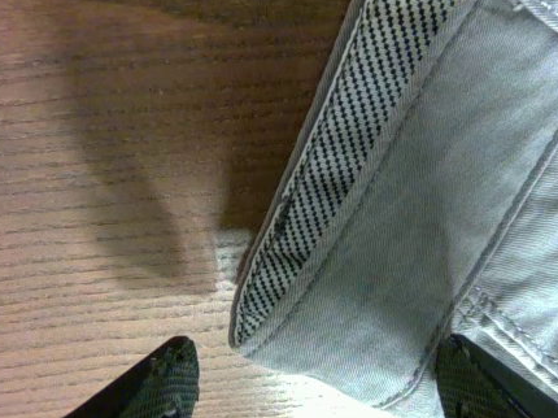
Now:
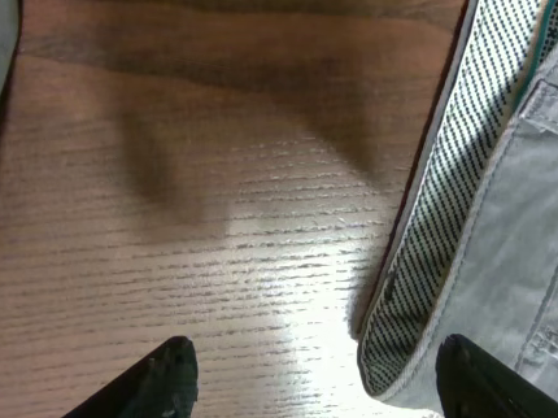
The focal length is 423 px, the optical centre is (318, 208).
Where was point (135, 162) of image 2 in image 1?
[92, 120]
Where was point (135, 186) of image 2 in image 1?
[94, 150]
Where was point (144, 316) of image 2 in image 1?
[114, 308]
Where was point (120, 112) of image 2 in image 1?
[68, 52]
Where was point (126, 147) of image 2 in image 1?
[79, 99]
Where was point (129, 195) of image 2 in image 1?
[86, 162]
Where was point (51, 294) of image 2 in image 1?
out of view
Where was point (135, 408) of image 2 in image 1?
on the gripper
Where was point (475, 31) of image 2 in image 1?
out of view
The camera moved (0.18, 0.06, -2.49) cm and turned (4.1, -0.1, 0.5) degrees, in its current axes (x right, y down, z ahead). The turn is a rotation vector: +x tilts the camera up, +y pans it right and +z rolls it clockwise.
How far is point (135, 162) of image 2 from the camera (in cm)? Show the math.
In image 1: (92, 120)
Lens distortion: small
With the camera's turn undone = (92, 120) rotated by (-4.1, 0.1, -0.5) degrees = (95, 153)
Disparity in x = 95 − 135 = -40 px
Pixels from centre = 95 − 318 = -223 px
Depth = (focal length × move right − pixels from centre × move ahead) ÷ disparity = (423 × 0.18 − (-223) × (-2.49)) ÷ (-40) = (76.14 − 555.27) ÷ (-40) = -479.13 ÷ (-40) = 12.0 cm
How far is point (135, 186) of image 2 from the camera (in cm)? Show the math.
In image 1: (94, 150)
Lens distortion: small
With the camera's turn undone = (94, 150) rotated by (-4.1, 0.1, -0.5) degrees = (96, 183)
Disparity in x = 96 − 135 = -39 px
Pixels from centre = 96 − 318 = -222 px
Depth = (focal length × move right − pixels from centre × move ahead) ÷ disparity = (423 × 0.18 − (-222) × (-2.49)) ÷ (-39) = (76.14 − 552.78) ÷ (-39) = -476.64 ÷ (-39) = 12.2 cm
